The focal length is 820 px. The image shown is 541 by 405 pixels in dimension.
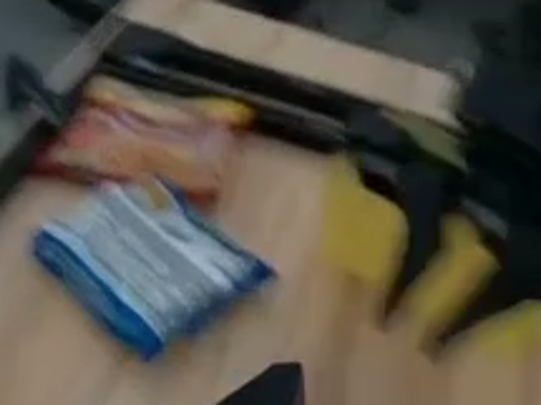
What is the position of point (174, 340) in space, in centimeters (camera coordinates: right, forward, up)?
(-5.8, 51.9, -8.7)

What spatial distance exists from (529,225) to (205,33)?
1.588ft

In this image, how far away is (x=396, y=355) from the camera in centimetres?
54.9

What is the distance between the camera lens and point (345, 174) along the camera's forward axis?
59.8 cm

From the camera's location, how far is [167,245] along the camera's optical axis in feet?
1.835

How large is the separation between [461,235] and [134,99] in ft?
1.089

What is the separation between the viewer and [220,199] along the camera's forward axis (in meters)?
0.642

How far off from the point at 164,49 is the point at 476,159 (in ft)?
1.333

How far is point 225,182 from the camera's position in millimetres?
657

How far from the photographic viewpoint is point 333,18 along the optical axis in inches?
103.22

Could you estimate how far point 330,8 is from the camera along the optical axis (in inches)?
105.20

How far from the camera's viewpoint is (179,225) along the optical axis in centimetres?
58.1

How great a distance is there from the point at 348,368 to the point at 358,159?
0.156m

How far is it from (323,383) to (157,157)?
22.2 cm

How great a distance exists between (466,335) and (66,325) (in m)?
0.266

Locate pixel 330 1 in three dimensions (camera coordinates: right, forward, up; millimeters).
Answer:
(206, 2700, 649)

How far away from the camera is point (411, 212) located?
414 millimetres

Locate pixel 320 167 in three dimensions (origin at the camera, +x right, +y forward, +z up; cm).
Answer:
(4.4, 69.0, 2.9)
